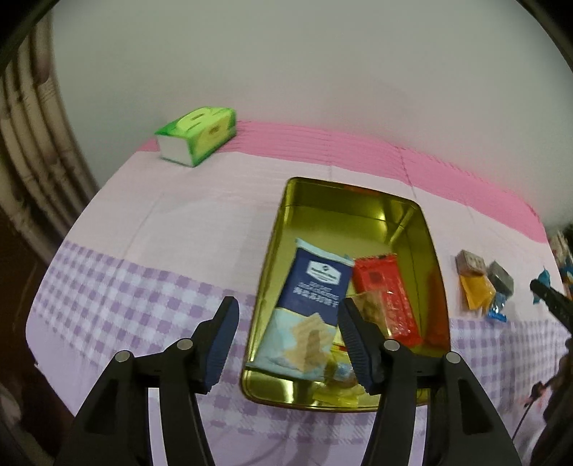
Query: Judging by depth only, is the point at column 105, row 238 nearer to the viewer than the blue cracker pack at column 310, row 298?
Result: no
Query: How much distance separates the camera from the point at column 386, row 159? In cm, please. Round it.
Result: Close to 40 cm.
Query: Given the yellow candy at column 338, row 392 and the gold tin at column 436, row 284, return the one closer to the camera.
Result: The yellow candy, it seems.
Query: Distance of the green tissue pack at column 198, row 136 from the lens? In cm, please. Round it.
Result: 32 cm, roughly.
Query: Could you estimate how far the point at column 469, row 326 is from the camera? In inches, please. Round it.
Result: Its depth is about 8 in.
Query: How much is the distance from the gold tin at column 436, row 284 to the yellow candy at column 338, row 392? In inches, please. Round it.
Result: Looks like 6 in.
